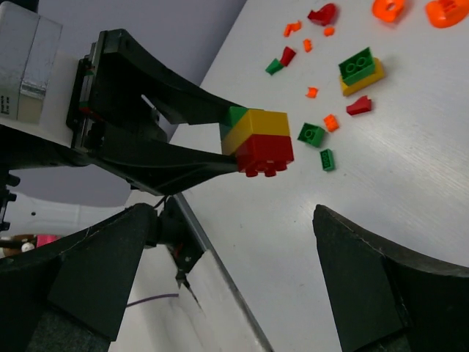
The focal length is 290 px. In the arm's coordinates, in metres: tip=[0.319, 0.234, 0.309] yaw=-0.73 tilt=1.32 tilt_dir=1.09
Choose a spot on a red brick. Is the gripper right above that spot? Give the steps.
Red brick: at (265, 154)
Going straight down, the gripper lands at: (409, 248)
Gap right in the image ≈ -0.010 m
Gap up in the image ≈ 0.047 m
Image right, in the arm's axes = (cos(yaw), sin(yaw)) = (cos(-0.73), sin(-0.73)) = (0.745, -0.667)
Image up, in the arm's axes = (-sin(yaw), cos(yaw)) = (0.667, 0.745)
Move = gap right × image right + gap up × image up = -0.010 × (0.745, -0.667) + 0.047 × (0.667, 0.745) = (0.024, 0.042) m
Target = tip + move = (0.319, 0.234) + (0.024, 0.042) = (0.343, 0.276) m
Distance to move = √(0.024² + 0.042²) = 0.048 m
Lined up (within 0.02 m)? 0.048 ≥ 0.02, so no
